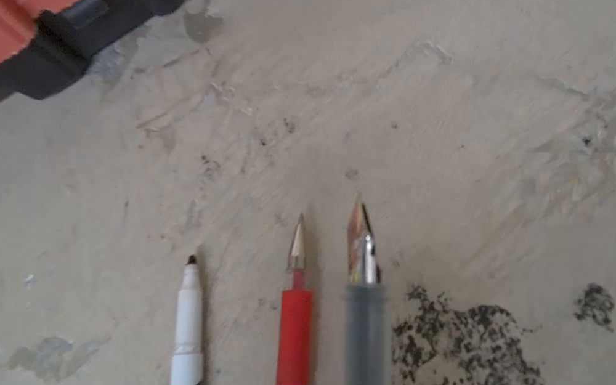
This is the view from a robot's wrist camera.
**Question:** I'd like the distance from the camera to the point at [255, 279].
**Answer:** It's 15.1 cm away.

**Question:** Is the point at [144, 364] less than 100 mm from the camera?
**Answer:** no

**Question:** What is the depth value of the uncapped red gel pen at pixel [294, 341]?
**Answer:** Close to 13.0 cm.

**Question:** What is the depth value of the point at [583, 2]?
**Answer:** Roughly 15.0 cm.

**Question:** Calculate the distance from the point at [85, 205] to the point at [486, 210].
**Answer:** Approximately 15.9 cm.

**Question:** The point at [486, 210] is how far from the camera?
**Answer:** About 13.5 cm.

